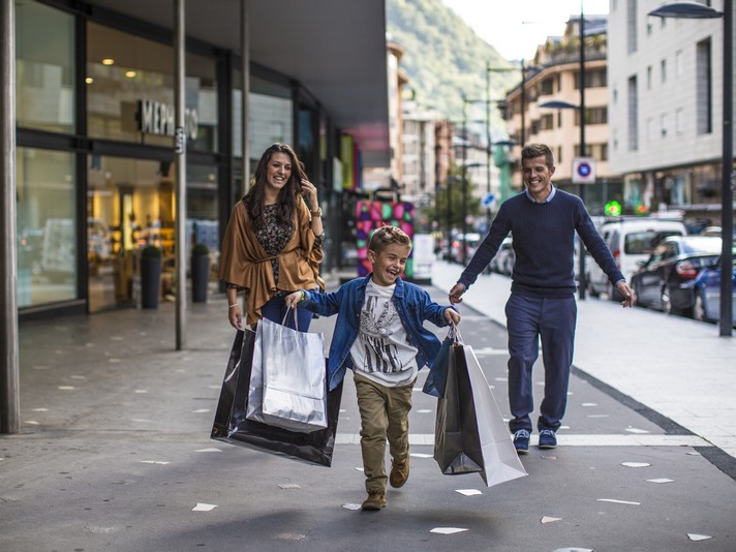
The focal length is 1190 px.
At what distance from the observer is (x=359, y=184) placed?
190ft

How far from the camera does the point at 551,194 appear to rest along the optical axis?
24.7 feet

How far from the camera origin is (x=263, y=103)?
97.0 feet

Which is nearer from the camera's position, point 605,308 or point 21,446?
point 21,446

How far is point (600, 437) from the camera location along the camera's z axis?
8.05 metres

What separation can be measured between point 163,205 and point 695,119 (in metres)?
34.5

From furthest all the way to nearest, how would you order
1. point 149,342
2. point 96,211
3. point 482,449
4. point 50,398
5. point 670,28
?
point 670,28 > point 96,211 > point 149,342 > point 50,398 > point 482,449

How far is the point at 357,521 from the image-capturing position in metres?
5.59

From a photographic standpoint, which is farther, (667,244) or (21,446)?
(667,244)

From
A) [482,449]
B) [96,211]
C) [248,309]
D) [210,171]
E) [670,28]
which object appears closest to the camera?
[482,449]

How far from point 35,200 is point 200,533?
1467 cm

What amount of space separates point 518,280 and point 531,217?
41 centimetres

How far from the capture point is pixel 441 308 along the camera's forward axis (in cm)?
602

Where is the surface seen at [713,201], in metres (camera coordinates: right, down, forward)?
(15.47, -3.35, 53.47)

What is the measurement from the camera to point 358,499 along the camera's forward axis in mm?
6078

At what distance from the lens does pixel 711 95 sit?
51533mm

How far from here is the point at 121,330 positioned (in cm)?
1711

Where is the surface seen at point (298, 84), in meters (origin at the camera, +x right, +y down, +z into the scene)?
(-1.88, -5.16, 32.09)

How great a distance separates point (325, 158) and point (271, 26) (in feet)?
59.2

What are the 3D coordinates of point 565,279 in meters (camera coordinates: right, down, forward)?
(1.25, 0.02, 7.57)

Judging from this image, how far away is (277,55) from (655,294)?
10.1 metres

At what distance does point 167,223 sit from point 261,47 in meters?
4.49

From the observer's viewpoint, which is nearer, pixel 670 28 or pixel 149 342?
pixel 149 342
